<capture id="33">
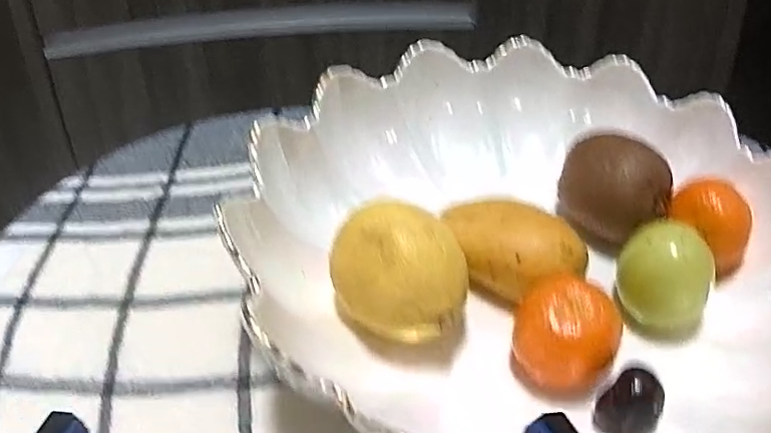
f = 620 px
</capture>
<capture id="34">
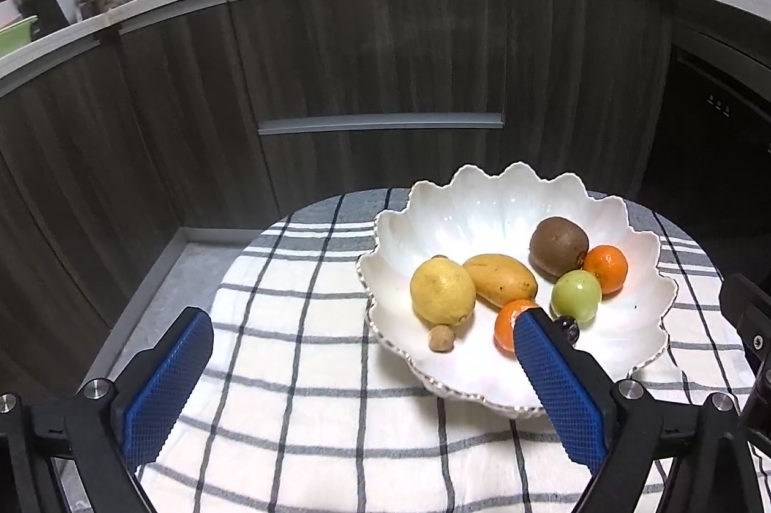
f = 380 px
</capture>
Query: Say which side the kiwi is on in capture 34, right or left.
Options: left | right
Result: right
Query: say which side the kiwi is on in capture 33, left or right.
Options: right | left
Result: right
